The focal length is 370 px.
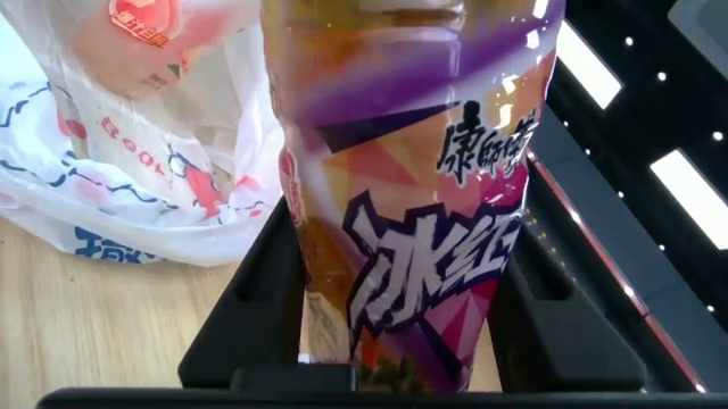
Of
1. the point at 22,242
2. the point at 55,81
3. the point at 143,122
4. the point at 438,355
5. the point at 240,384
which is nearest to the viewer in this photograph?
the point at 240,384

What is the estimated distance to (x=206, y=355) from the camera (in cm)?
6.7

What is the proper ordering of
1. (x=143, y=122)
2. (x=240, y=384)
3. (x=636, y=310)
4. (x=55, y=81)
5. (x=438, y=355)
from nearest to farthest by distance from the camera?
(x=240, y=384)
(x=438, y=355)
(x=55, y=81)
(x=143, y=122)
(x=636, y=310)

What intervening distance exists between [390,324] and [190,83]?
333 mm

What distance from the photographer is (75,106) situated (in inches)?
9.33

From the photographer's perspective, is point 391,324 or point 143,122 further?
point 143,122

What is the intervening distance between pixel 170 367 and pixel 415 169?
0.193 m

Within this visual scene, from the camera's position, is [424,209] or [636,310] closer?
[424,209]

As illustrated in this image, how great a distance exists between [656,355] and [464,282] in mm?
2448

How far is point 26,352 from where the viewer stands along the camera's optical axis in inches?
5.63

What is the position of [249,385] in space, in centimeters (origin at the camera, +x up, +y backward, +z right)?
(-2.9, -6.0, -1.8)

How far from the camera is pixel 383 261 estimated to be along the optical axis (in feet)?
0.239

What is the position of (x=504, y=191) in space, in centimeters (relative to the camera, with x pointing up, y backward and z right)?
(0.3, -7.1, 2.8)

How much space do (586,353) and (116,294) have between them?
0.678 ft

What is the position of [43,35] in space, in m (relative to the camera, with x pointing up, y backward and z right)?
(0.111, -0.242, -0.204)

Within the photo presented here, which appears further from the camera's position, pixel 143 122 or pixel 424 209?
pixel 143 122

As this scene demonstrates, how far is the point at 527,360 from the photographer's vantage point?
74mm

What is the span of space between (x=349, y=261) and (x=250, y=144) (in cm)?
30.7

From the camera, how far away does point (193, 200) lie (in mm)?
302

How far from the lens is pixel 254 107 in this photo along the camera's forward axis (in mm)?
354

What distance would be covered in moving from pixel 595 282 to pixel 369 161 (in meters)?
2.476

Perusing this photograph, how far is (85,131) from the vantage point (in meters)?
0.234

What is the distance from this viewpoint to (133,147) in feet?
0.882
